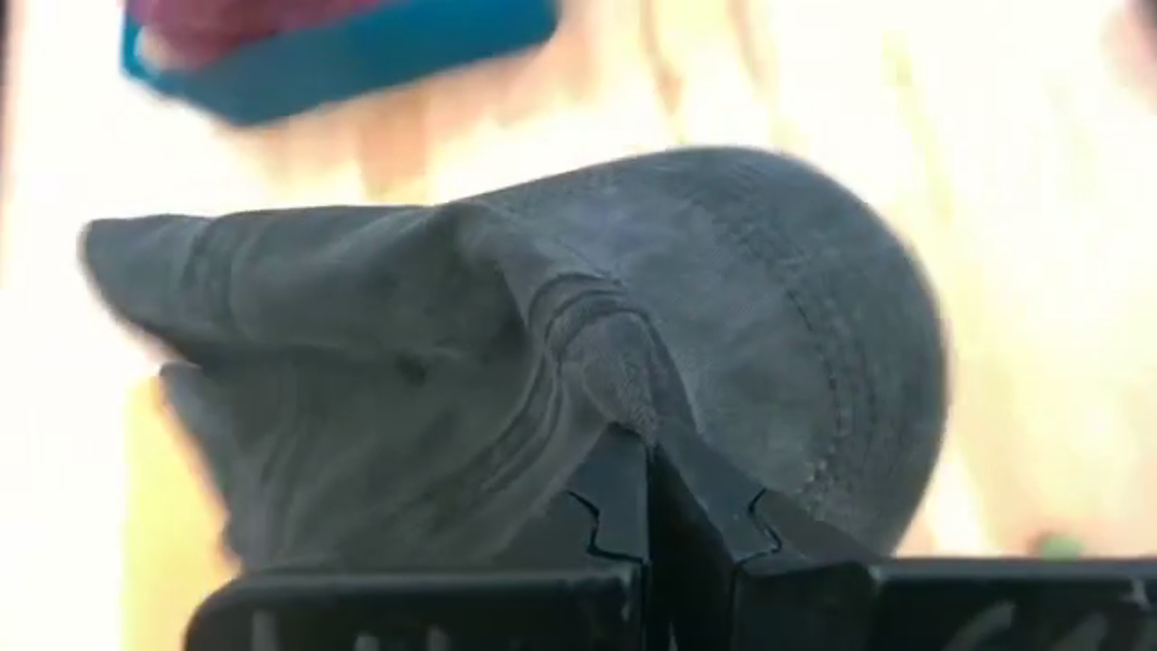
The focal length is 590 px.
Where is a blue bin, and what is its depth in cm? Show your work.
Location: (308, 69)
Endpoints: (129, 74), (512, 52)
Apparent size = sqrt((512 - 129)^2 + (74 - 52)^2) = 384 px
Actual size: about 21.4 cm
Depth = focal length * actual size / apparent size = 590 * 21.4 / 384 = 32.9 cm
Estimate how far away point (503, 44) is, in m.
0.342
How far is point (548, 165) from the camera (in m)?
0.335
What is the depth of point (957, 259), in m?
0.278
